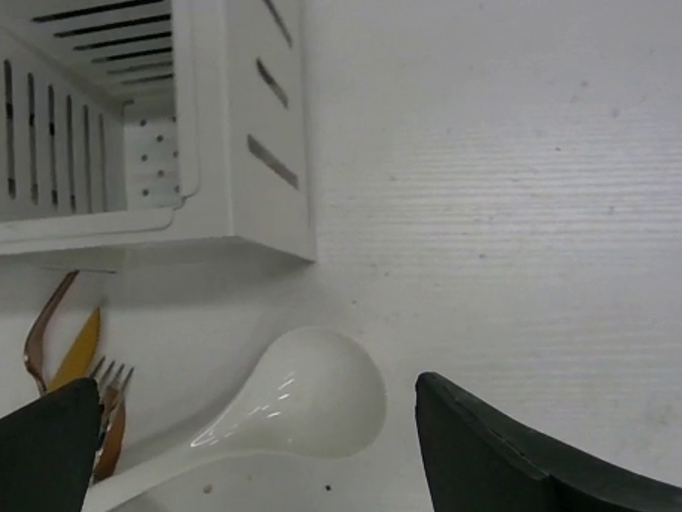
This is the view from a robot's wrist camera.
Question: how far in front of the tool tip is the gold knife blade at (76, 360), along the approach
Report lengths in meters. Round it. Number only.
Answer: 0.10

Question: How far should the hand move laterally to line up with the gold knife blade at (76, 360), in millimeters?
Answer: 103 to the left

